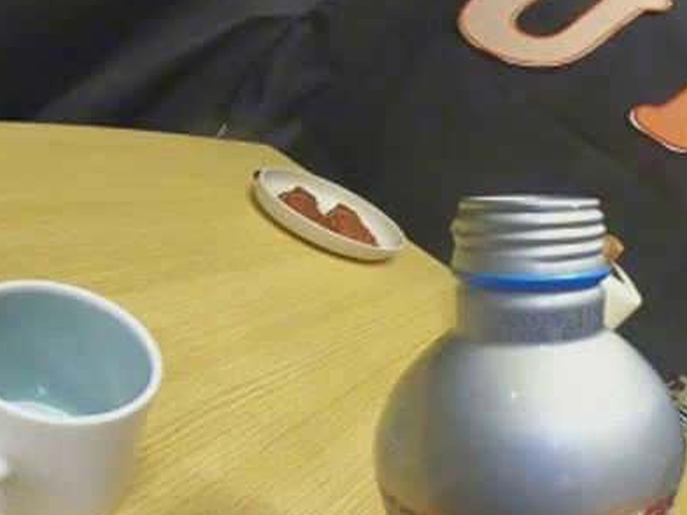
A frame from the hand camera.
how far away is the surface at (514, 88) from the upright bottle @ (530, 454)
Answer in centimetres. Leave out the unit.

95.1

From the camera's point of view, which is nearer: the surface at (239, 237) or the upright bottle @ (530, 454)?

upright bottle @ (530, 454)

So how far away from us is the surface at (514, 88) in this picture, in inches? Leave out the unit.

36.2

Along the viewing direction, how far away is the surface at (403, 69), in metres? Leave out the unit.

1.052

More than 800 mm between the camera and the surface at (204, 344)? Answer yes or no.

No

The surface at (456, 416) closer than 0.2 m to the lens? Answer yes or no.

Yes

